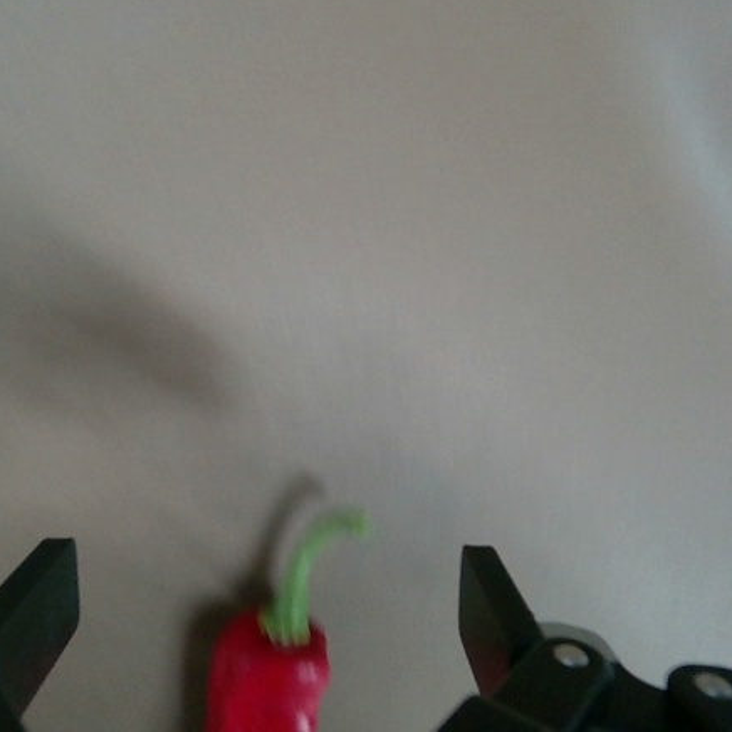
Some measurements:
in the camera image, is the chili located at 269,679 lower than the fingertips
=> Yes.
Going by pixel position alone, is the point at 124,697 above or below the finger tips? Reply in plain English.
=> The point at 124,697 appears below the finger tips in the image.
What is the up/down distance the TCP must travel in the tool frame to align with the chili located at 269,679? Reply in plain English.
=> Looks like 5.4cm down.
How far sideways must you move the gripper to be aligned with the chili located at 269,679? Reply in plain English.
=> Looks like 0.3cm to the left.
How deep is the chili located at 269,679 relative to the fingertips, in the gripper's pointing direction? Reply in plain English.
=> Still 4.3cm.
